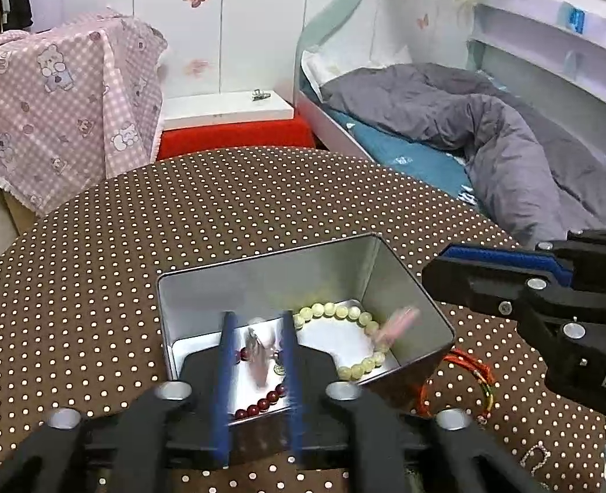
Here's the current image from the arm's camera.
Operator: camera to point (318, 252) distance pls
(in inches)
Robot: 8.6 inches
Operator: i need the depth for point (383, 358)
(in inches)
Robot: 9.0 inches
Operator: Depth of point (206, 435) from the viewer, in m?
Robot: 0.067 metres
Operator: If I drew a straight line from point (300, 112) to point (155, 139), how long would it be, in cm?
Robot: 72.2 centimetres
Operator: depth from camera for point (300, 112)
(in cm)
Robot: 165.0 centimetres
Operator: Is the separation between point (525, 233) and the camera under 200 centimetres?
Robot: Yes
